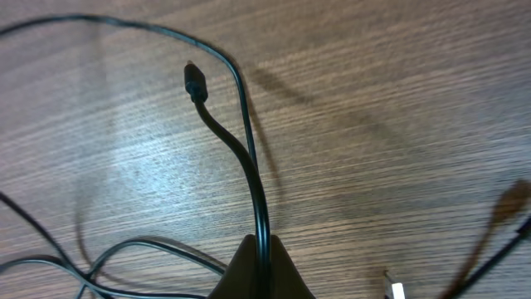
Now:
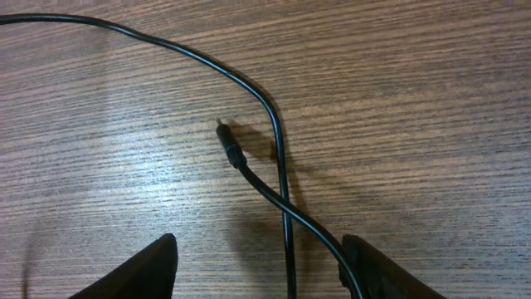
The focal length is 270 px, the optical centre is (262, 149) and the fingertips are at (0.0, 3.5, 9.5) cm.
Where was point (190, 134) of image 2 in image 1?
[174, 96]
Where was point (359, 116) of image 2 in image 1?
[299, 64]
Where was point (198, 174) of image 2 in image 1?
[184, 127]
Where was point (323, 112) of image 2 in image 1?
[272, 65]
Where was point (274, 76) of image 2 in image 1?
[232, 42]
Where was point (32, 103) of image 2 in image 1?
[46, 90]
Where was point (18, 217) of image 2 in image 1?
[50, 181]
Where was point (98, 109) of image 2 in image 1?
[99, 88]
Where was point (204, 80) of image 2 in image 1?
[179, 53]
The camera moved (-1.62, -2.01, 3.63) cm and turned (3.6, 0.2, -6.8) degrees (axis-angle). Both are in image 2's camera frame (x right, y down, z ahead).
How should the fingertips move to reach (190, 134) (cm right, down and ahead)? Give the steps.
Same point in image 1: (174, 96)
Lens distortion: small
With the camera's turn undone = (174, 96) rotated by (-3.6, -0.2, 6.8) degrees = (180, 103)
Shift in y = 103 - 134 = -31 px
Pixels from centre = 103 - 149 = -46 px
Depth = (focal length × move down - pixels from centre × move ahead) / shift = (270 × (-2.01) - (-46) × 3.63) / (-31) = (-542.7 - (-166.98)) / (-31) = -375.72 / (-31) = 12.1 cm
Right of the camera = (x - centre x) × depth / focal length = (190 - 262) × 12.1 / 270 = -3.2 cm
Down from the camera = (y - centre y) × depth / focal length = (134 - 149) × 12.1 / 270 = -0.7 cm
From the fingertips = (right, down, depth) - fingertips = (-3.2, -0.7, 12.1) - (0.0, 3.5, 9.5) = (-3.2, -4.2, 2.6) cm
Between the fingers? no
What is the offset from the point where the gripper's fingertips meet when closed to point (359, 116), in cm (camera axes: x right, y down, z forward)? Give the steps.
Same point in image 1: (299, 64)
Lens distortion: small
With the camera's turn undone = (299, 64) rotated by (-3.6, -0.2, 6.8) degrees = (306, 87)
Shift in x = 306 - 359 = -53 px
Pixels from centre = 306 - 262 = 44 px
Depth = (focal length × move right - pixels from centre × move ahead) / shift = (270 × (-1.62) - 44 × 3.63) / (-53) = (-437.4 - 159.72) / (-53) = -597.12 / (-53) = 11.3 cm
Right of the camera = (x - centre x) × depth / focal length = (359 - 262) × 11.3 / 270 = 4.1 cm
Down from the camera = (y - centre y) × depth / focal length = (116 - 149) × 11.3 / 270 = -1.4 cm
From the fingertips = (right, down, depth) - fingertips = (4.1, -1.4, 11.3) - (0.0, 3.5, 9.5) = (4.1, -4.9, 1.8) cm
Between the fingers? no
